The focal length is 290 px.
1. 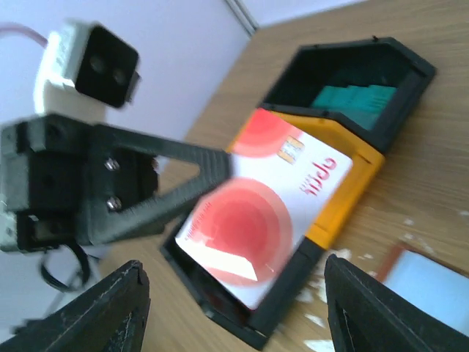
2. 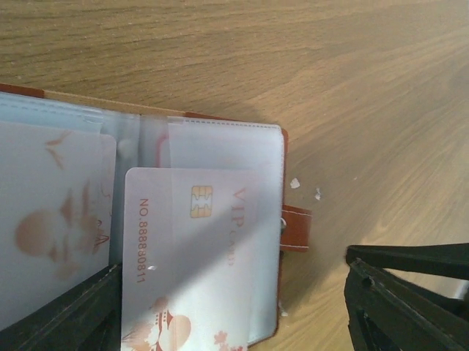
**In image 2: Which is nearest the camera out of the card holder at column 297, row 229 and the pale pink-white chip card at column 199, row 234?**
pale pink-white chip card

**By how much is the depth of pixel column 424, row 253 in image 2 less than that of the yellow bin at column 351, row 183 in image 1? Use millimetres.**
163

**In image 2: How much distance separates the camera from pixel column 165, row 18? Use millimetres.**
103

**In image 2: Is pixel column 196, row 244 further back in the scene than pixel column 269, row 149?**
No.

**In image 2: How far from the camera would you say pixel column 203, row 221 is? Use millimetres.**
103

